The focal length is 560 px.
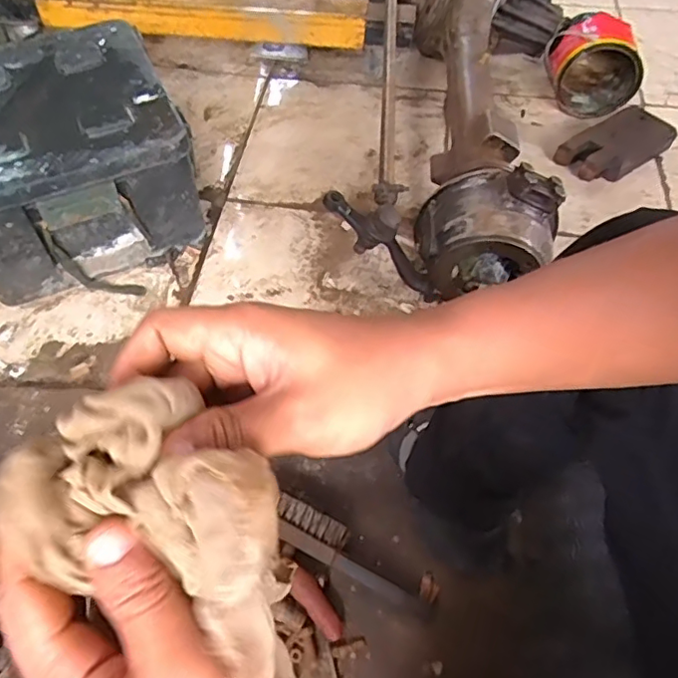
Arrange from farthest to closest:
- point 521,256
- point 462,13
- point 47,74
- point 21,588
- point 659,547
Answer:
point 462,13 → point 47,74 → point 521,256 → point 659,547 → point 21,588

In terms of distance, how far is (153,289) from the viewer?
0.901 meters

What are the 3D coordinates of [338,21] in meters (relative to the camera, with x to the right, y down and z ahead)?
(-0.003, -0.610, 1.060)

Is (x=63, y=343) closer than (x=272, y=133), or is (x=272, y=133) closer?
(x=63, y=343)

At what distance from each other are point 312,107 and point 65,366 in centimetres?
70.8

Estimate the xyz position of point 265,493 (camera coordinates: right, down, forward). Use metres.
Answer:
(-0.023, 0.047, 0.172)

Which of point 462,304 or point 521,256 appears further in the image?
point 521,256

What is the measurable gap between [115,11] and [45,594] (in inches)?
46.10

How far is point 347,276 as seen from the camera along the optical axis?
0.935 m

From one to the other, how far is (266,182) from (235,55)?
0.389 metres

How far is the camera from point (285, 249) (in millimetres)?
953

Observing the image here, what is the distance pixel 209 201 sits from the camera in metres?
1.004

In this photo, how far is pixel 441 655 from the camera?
63.6 centimetres

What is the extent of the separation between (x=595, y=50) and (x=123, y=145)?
86.9cm

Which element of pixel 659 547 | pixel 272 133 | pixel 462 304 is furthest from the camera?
pixel 272 133

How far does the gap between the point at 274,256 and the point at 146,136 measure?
27.5 cm

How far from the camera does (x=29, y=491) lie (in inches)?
7.69

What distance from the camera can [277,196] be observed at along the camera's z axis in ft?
3.358

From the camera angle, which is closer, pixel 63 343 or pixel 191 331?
pixel 191 331

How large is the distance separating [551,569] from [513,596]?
0.179 ft

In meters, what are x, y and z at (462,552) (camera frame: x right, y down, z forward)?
(0.144, 0.250, 0.681)

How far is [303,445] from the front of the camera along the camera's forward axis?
0.228 m

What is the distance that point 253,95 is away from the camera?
1165 millimetres
